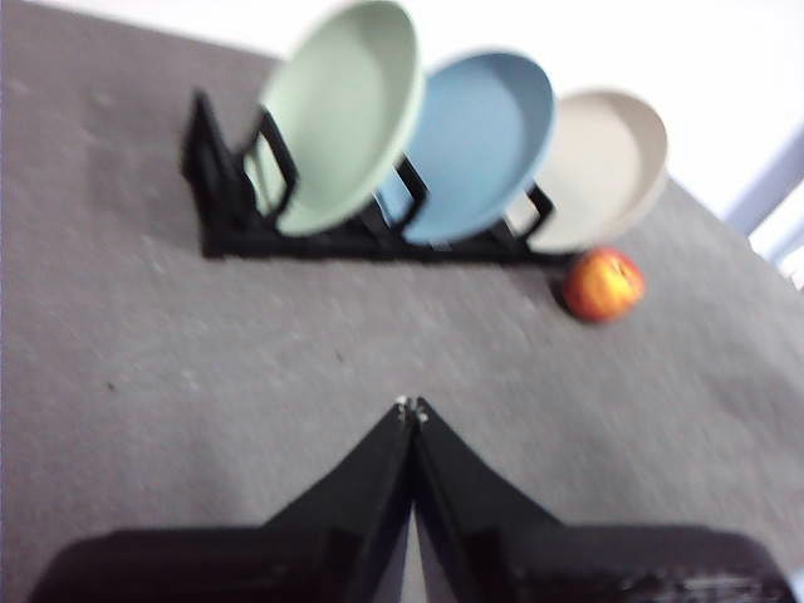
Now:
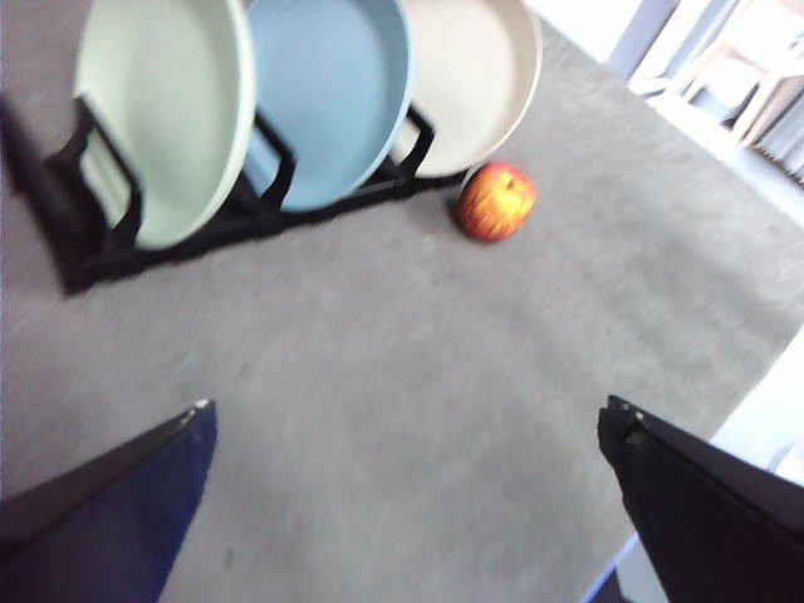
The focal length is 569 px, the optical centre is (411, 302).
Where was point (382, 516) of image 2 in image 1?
hidden
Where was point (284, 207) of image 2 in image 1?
[404, 235]
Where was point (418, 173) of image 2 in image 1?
[529, 246]
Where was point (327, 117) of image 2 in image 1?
[461, 169]
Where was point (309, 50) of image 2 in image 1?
[457, 116]
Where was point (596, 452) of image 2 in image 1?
hidden
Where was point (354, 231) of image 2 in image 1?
[461, 279]
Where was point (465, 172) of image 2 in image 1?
[574, 256]
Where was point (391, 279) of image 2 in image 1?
[488, 325]
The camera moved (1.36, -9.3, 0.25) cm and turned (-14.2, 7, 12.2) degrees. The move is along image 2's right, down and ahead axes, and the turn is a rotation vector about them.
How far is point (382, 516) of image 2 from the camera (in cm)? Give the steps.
Same point in image 1: hidden, so can't triangulate
Depth ≈ 36.5 cm
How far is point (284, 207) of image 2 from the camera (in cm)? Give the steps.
Same point in image 1: (404, 235)
Lens distortion: small
Corrected for the turn = (404, 235) rotated by (14.2, -7, -12.2) degrees = (301, 95)
Disparity in y = 95 - 207 = -112 px
Pixels from centre = 95 - 302 = -207 px
Depth = (focal length * move down - pixels from centre * move ahead) / disparity = (569 * (-9.3) - (-207) * 0.25) / (-112) = (-5291.7 - (-51.75)) / (-112) = -5239.95 / (-112) = 46.8 cm
